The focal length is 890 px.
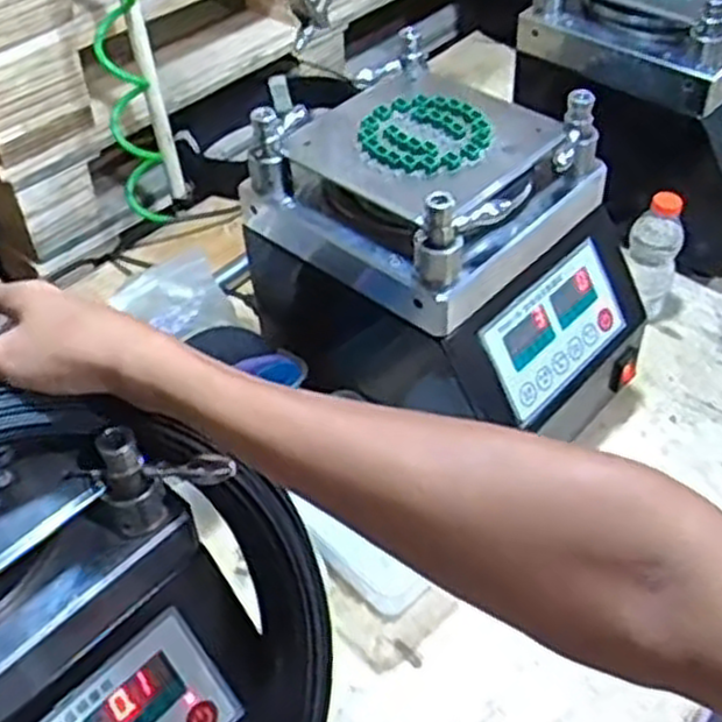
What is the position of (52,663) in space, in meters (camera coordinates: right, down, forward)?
(-0.161, 0.157, 0.483)

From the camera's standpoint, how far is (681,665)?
31.7cm

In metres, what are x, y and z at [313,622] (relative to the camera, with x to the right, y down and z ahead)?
(-0.027, 0.151, 0.531)

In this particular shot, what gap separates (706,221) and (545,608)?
2.290 ft

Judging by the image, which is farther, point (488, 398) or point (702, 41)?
point (702, 41)

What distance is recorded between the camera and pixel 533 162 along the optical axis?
680mm

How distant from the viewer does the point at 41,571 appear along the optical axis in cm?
48.4

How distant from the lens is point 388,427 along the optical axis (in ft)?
1.249

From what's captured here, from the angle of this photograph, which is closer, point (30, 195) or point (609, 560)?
point (609, 560)

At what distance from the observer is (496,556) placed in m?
0.353

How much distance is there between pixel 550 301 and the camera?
0.712m

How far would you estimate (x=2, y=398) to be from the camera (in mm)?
449

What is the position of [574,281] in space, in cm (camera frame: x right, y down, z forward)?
(17.9, -6.8, 73.5)

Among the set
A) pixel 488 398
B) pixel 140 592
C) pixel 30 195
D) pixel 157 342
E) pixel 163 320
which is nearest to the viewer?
pixel 157 342

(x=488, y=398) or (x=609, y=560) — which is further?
(x=488, y=398)

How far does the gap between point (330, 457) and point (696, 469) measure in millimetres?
533

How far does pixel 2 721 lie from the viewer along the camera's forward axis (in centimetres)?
47.1

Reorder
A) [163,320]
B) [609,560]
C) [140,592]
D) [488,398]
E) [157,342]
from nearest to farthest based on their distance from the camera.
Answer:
[609,560] < [157,342] < [140,592] < [488,398] < [163,320]

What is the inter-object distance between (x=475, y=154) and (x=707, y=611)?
439mm

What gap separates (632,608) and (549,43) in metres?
0.733

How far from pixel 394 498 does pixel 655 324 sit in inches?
25.27

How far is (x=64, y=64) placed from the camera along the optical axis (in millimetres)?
988

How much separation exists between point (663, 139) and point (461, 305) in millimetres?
403
